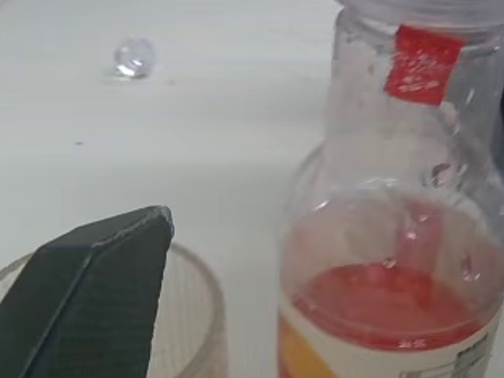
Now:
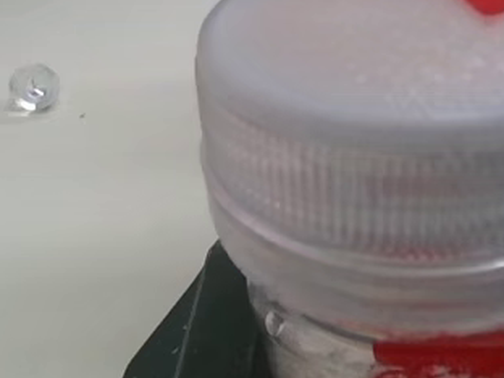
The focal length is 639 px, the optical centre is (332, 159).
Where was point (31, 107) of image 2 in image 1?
[131, 73]
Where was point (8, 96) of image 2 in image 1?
[113, 64]
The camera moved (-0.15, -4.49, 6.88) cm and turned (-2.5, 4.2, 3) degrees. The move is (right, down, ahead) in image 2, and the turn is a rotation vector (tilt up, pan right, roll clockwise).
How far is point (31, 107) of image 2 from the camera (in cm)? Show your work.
Same point in image 1: (131, 73)
Lens distortion: small
Without the rotation = (131, 73) rotated by (2.5, -4.2, -3) degrees = (72, 54)
Disparity in y = 54 - 107 = -53 px
Pixels from centre = 54 - 159 = -105 px
Depth = (focal length * move down - pixels from centre * move ahead) / disparity = (639 * (-4.49) - (-105) * 6.88) / (-53) = (-2869.11 - (-722.4)) / (-53) = -2146.71 / (-53) = 40.5 cm
